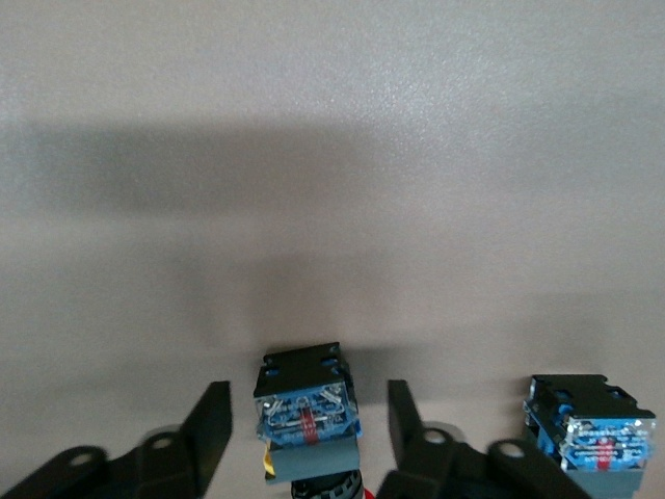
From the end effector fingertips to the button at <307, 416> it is 0.9 inches.
